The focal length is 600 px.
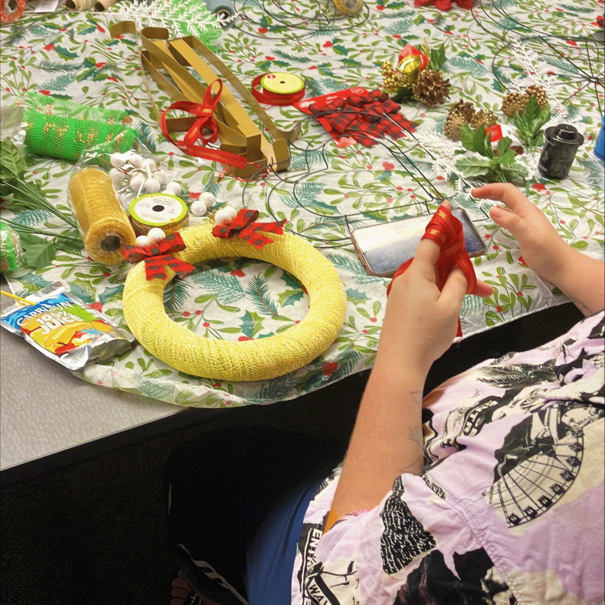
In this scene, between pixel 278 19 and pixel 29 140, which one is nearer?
pixel 29 140

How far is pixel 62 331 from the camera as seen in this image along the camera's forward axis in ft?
2.77

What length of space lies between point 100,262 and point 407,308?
53cm

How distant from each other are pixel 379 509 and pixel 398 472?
0.06 m

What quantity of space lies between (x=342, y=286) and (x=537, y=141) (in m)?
0.66

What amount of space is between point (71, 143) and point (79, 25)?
59cm

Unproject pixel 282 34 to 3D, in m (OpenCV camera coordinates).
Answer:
(-0.06, -0.76, 1.71)

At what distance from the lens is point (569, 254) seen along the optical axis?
928 mm

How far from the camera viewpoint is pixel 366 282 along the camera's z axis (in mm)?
1012

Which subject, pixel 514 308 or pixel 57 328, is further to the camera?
pixel 514 308

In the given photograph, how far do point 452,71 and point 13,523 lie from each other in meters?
1.54

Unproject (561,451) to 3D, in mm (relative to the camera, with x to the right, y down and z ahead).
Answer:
(212, 122, 489)

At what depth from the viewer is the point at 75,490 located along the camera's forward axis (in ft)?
4.57

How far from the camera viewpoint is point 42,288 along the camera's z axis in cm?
94

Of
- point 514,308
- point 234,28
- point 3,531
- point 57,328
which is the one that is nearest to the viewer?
point 57,328

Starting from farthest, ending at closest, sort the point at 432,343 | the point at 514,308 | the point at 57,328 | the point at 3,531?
the point at 3,531 → the point at 514,308 → the point at 57,328 → the point at 432,343

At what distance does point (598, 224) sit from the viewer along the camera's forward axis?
1146 millimetres

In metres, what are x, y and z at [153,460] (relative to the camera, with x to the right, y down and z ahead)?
(-0.36, 0.39, 1.46)

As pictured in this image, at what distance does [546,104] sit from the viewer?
141cm

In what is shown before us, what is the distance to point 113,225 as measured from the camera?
939 mm

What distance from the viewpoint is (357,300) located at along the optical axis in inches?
38.6

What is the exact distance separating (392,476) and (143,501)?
91cm

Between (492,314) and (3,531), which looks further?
(3,531)
